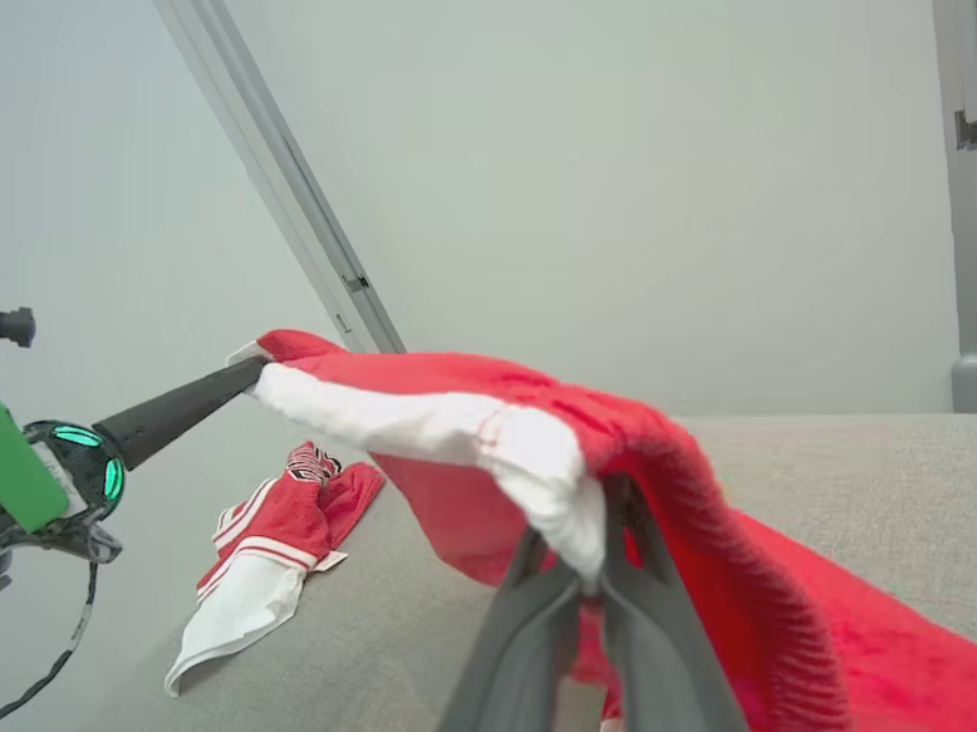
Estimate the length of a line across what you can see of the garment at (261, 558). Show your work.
Physical size ≈ 22.2 cm
Endpoints: (180, 650), (343, 467)
Size in the image = √((343 − 180)² + (650 − 467)²) = 245 px
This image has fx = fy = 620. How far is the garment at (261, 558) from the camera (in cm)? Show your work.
Depth = focal length × physical size ÷ size in the image = 620 × 22.2 ÷ 245 = 56.2 cm
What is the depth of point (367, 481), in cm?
62.7
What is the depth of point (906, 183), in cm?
62.8
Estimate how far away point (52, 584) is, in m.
0.770
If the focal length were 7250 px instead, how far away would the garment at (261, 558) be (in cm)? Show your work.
Depth = focal length × physical size ÷ size in the image = 7250 × 22.2 ÷ 245 = 656.9 cm
